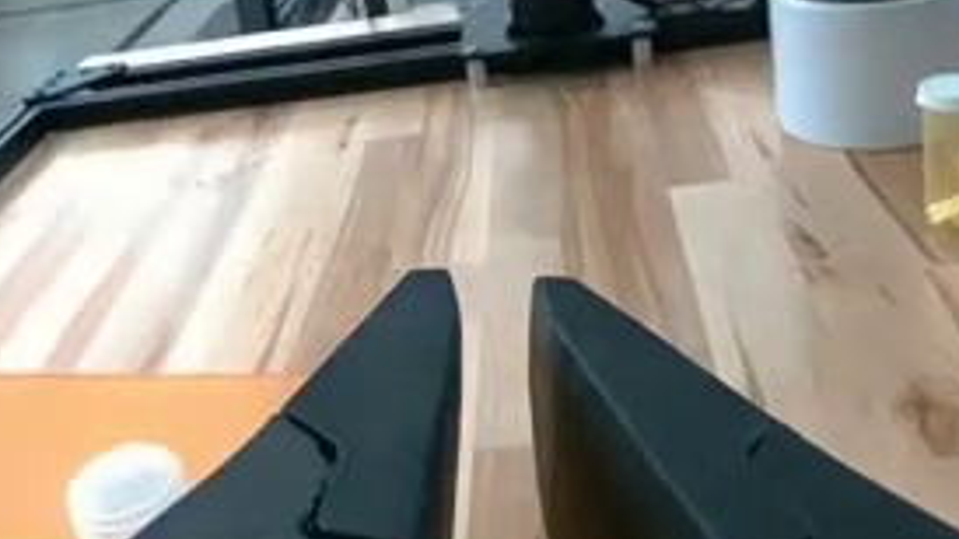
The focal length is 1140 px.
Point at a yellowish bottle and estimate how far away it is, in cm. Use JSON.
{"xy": [957, 92], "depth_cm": 45.3}
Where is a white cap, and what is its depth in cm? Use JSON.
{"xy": [131, 481], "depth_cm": 31.5}
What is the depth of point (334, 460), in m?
0.070
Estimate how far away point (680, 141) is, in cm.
62.9
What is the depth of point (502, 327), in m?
0.482
